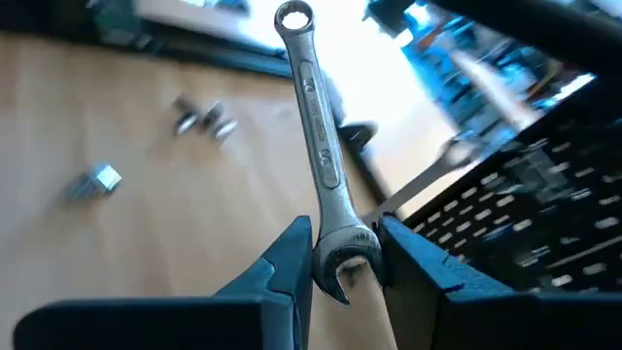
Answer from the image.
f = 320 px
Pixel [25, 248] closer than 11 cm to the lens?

No

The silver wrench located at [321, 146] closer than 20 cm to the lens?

Yes

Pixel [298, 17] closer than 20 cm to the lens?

Yes

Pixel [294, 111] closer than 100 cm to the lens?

Yes

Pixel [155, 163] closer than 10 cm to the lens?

No

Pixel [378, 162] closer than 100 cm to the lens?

Yes

